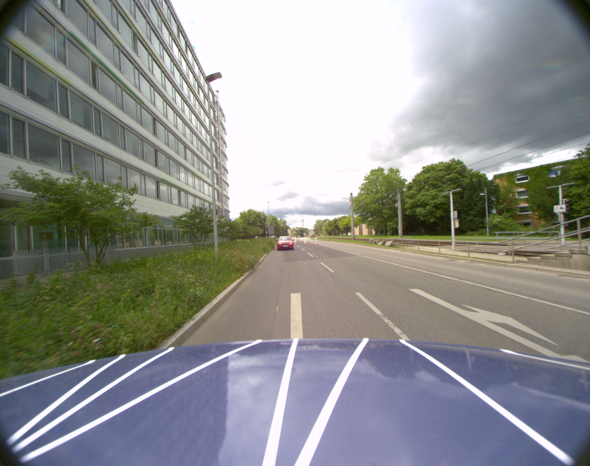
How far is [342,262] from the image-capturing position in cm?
1228

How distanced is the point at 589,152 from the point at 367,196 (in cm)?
3361

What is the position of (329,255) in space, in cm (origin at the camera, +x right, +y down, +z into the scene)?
(258, 161, 1621)

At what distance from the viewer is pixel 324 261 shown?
13.3 metres

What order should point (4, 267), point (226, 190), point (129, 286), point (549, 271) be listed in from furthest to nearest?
point (226, 190) → point (4, 267) → point (549, 271) → point (129, 286)

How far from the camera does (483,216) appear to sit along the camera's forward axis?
35190 mm

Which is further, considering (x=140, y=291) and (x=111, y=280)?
(x=111, y=280)

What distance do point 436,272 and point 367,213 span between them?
144 ft

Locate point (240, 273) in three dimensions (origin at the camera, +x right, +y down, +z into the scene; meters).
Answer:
(-2.04, 1.42, 7.60)

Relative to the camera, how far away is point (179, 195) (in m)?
27.3

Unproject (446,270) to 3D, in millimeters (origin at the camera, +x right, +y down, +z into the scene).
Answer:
(6470, 1520, 8894)

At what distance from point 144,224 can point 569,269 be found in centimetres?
1495

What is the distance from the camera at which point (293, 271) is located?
33.4ft

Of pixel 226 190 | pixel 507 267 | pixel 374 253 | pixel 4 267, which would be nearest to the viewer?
pixel 507 267

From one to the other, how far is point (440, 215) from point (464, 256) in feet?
97.5

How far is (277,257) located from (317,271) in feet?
21.3

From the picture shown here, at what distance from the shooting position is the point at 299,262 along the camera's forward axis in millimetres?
12779

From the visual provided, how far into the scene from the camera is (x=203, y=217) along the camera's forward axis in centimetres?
1492

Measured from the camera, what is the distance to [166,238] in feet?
73.8

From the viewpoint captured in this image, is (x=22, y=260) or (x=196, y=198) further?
(x=196, y=198)

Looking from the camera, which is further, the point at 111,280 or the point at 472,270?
the point at 472,270

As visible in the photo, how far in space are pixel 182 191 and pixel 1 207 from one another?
50.8ft

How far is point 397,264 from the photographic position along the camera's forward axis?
11127 mm
